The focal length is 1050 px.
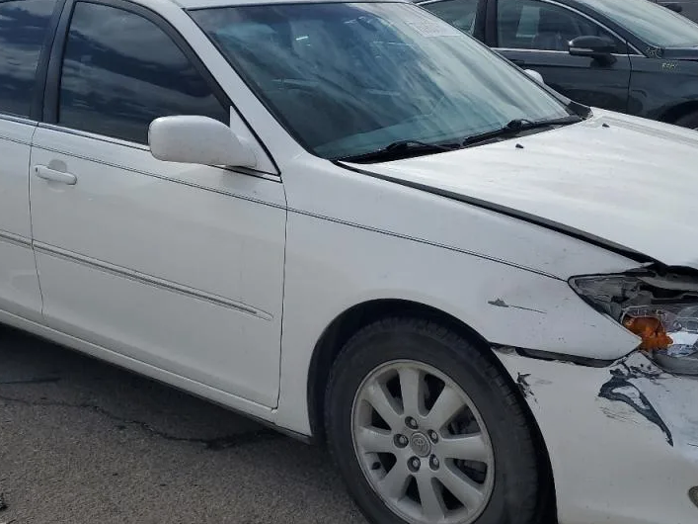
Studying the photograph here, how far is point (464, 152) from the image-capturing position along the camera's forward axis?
342 cm

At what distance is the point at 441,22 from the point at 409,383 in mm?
2026

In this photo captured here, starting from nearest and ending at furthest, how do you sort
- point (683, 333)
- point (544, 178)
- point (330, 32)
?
point (683, 333)
point (544, 178)
point (330, 32)

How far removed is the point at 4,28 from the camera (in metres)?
4.30

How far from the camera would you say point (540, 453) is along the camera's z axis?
9.31 feet

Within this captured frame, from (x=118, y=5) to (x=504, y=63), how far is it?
1.63 m

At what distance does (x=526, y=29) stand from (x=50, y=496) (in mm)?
5894

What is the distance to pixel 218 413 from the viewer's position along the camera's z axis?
426cm

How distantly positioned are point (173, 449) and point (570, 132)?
189 cm

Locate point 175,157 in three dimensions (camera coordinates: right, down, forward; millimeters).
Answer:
(-542, -325, 3266)

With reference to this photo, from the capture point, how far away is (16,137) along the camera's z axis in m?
4.04

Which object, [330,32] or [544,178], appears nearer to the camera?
[544,178]

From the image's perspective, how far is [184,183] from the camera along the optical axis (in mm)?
3456

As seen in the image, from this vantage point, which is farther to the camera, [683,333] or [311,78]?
[311,78]

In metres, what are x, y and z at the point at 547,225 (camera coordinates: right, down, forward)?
(0.53, -0.10, 2.81)

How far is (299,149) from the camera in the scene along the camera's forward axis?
3279 millimetres

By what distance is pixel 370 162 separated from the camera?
325 cm

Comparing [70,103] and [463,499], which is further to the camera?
[70,103]

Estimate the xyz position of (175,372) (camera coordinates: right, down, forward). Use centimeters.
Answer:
(-61, 38, 366)

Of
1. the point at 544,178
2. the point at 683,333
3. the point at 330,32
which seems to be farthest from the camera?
the point at 330,32

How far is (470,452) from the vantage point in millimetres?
2931

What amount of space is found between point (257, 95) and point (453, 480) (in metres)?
1.38

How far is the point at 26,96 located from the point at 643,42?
200 inches
